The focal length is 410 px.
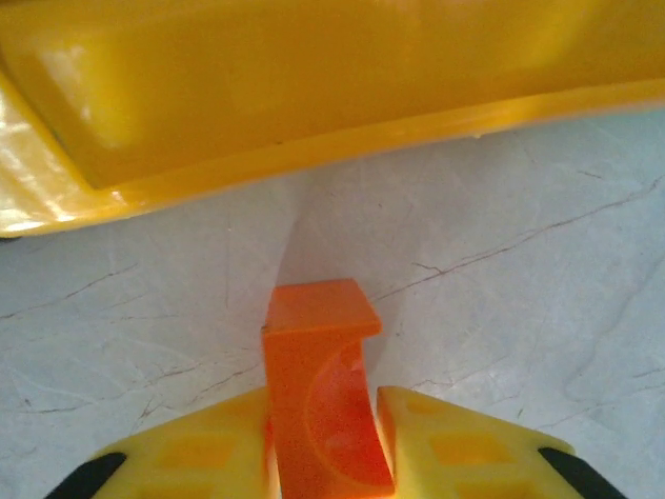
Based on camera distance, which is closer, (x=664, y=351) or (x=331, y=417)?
(x=331, y=417)

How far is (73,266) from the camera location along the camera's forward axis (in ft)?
0.29

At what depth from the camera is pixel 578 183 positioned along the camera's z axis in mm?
102

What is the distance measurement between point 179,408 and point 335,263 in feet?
0.16

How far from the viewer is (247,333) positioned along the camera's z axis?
3.72 inches

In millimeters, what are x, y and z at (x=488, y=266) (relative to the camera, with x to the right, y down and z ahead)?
(38, 4, 102)

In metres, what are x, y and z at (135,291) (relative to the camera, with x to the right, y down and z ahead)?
(-0.043, 0.009, 0.090)

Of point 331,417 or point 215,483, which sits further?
point 331,417

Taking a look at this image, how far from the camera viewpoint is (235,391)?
0.315ft

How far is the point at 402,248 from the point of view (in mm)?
98

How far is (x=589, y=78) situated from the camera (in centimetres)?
6.0

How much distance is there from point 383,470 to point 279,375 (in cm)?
2.7

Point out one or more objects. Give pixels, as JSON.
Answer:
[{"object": "yellow bin", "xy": [311, 82]}]

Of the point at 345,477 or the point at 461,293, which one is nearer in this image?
the point at 345,477

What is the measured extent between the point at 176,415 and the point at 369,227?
2.46 inches

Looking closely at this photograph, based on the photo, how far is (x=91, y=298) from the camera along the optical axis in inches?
3.48

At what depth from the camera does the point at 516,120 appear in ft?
0.20

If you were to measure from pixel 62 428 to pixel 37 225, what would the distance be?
63mm
